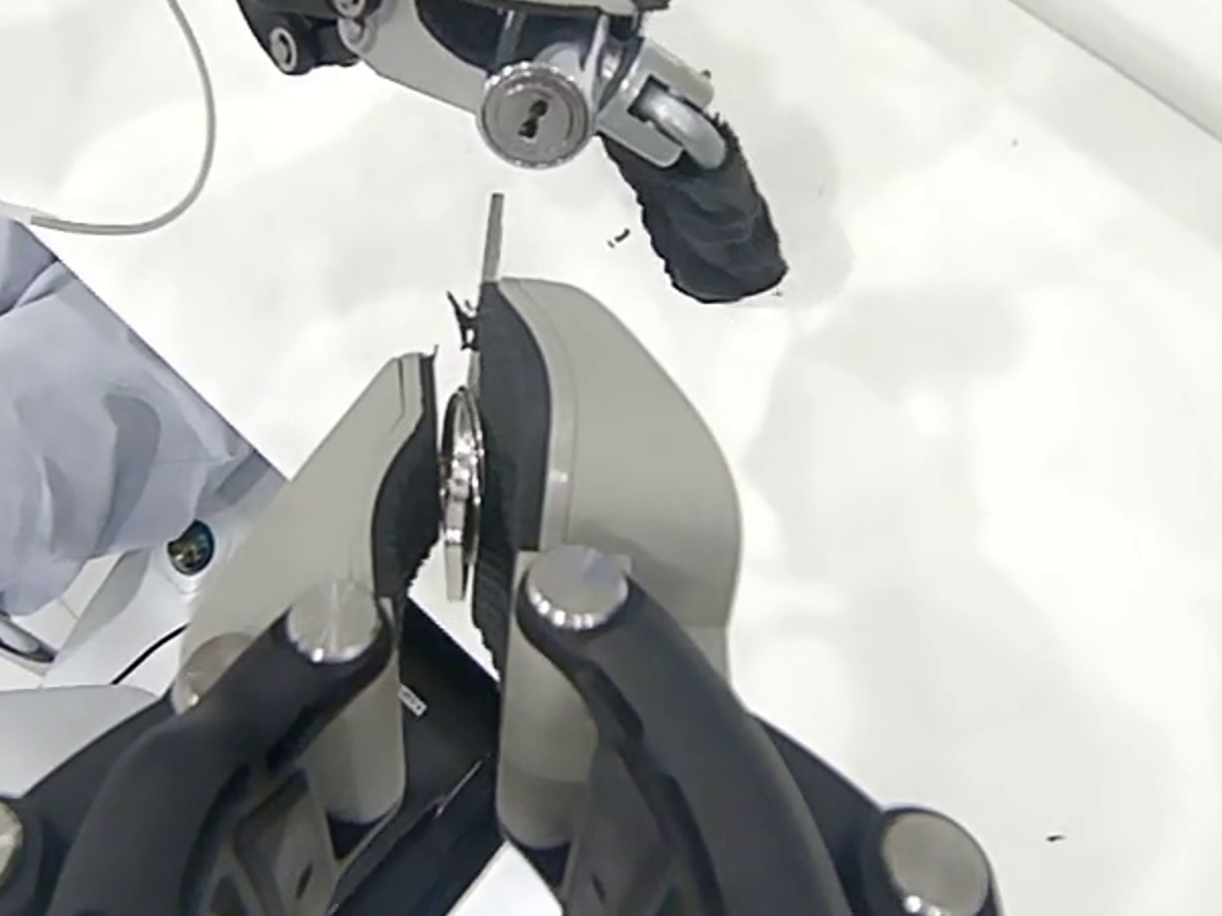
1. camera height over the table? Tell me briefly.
The camera is 44.8 centimeters above the table.
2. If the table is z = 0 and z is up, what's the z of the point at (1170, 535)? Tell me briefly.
Measured up from the table, the point at (1170, 535) is at 0.0 centimeters.
